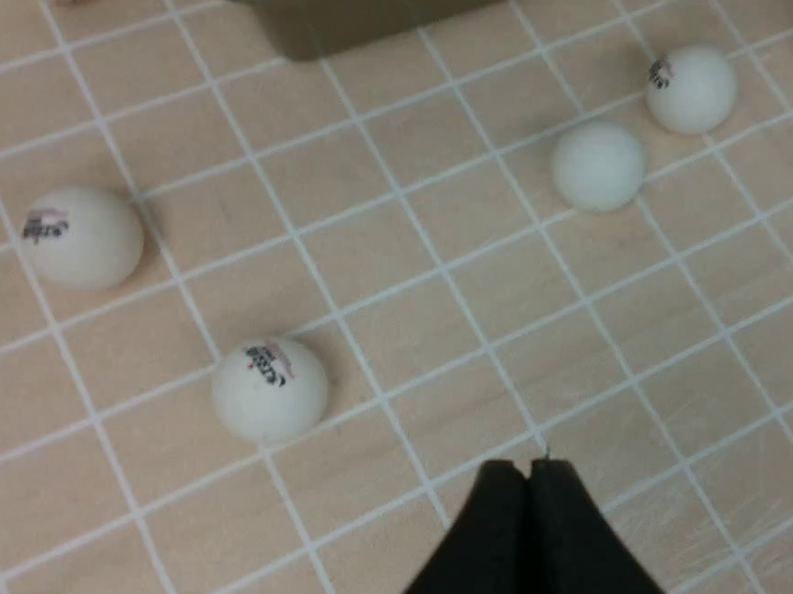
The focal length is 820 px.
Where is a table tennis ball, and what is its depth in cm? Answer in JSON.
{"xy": [692, 90], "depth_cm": 35.1}
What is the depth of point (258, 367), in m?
0.279
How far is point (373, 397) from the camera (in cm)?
31.9
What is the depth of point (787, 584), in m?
0.321
